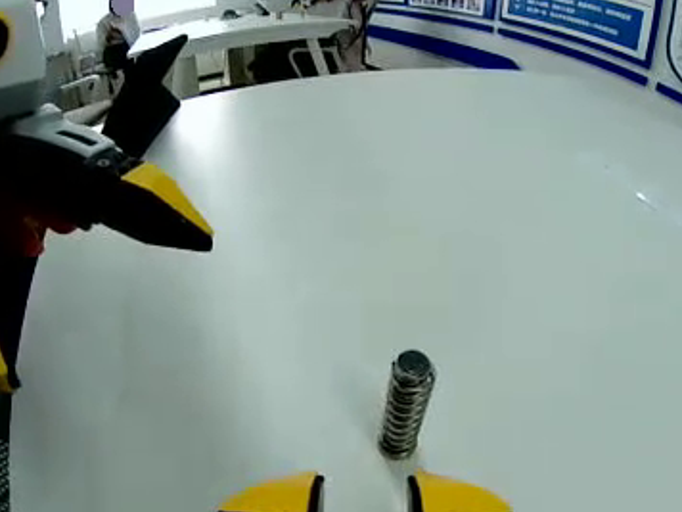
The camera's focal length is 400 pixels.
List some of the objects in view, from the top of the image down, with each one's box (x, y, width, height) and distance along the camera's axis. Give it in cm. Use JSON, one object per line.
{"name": "white table", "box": [128, 12, 223, 88], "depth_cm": 163.5}
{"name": "black mesh chair", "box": [102, 42, 26, 31], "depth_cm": 268.6}
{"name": "metal spring", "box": [379, 349, 56, 109], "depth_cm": 12.4}

